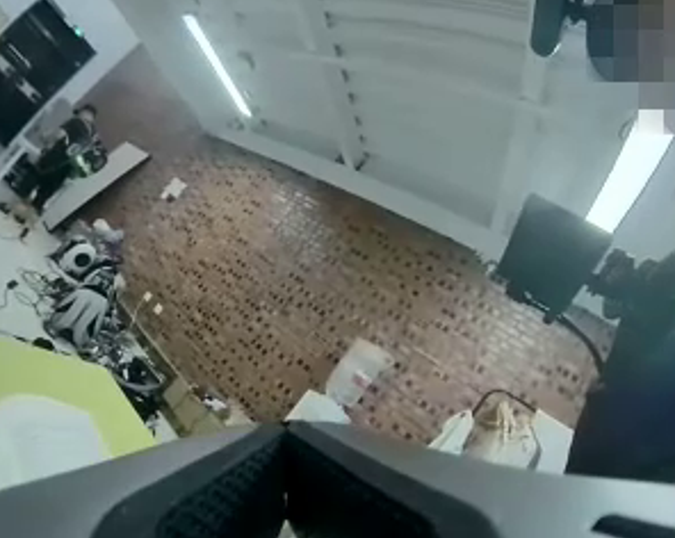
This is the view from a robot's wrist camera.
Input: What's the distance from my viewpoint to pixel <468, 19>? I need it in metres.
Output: Close to 1.68 meters.
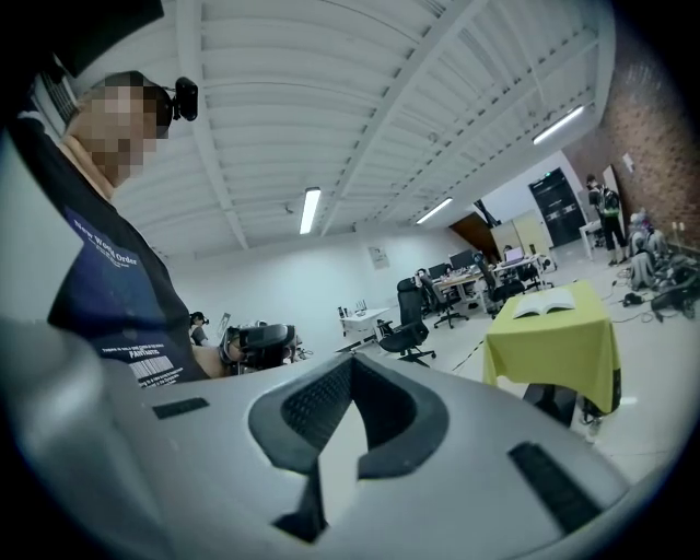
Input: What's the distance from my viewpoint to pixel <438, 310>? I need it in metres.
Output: Close to 3.03 meters.
